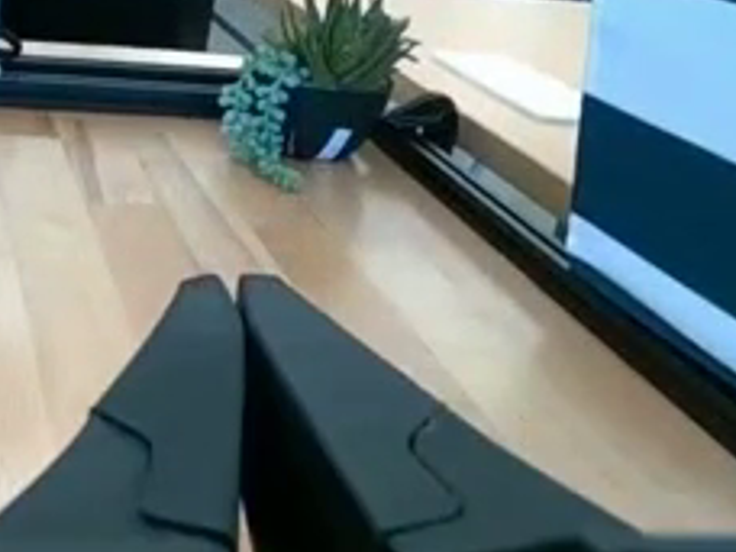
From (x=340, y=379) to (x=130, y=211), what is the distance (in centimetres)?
54.6

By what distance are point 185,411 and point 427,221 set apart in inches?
24.73

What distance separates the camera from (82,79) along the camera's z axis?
2.506 feet

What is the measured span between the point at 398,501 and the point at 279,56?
0.684 metres

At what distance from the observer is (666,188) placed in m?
0.555

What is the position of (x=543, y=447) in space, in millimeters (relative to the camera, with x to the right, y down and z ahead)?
(70, 71, 478)

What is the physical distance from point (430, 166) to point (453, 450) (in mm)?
697

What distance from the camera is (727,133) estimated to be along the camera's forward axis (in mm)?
519

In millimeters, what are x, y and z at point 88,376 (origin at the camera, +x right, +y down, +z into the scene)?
(-119, 43, 439)

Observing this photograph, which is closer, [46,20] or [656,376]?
[656,376]

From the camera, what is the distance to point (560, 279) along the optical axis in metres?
0.633

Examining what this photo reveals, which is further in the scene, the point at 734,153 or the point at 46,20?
the point at 46,20

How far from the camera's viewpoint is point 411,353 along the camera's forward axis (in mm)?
524

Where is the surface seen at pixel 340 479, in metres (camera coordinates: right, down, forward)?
(-0.002, 0.013, 0.070)

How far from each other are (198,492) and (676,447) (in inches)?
18.47

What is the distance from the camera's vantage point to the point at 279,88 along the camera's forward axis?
2.353 feet

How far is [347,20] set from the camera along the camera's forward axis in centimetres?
73.7

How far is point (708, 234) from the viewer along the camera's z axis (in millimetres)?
538

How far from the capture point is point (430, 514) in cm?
6.5

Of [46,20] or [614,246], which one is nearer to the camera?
[614,246]
